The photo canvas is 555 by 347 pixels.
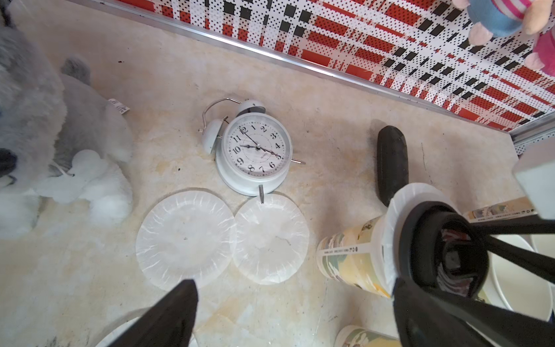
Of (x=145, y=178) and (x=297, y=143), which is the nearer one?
(x=145, y=178)

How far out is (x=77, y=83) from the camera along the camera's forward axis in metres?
0.26

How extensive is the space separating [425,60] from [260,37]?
1.247 ft

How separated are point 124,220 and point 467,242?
37.4 centimetres

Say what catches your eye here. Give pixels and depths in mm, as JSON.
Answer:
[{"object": "white clock", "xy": [255, 150], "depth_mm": 329}]

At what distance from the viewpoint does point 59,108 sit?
17.9cm

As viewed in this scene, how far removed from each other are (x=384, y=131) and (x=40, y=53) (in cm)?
46.7

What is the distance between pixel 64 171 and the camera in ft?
0.69

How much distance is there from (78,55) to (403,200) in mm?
475

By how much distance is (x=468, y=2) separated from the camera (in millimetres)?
302

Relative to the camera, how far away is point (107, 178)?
0.26 metres

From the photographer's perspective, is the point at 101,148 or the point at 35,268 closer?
the point at 101,148

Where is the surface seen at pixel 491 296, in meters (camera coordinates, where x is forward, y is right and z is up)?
(0.217, 0.220, -0.119)

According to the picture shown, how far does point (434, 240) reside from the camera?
167mm

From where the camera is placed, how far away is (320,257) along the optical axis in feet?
1.08

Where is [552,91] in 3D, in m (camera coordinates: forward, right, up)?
(0.501, 0.694, 0.194)

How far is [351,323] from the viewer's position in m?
0.33

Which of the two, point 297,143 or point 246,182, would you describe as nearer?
point 246,182
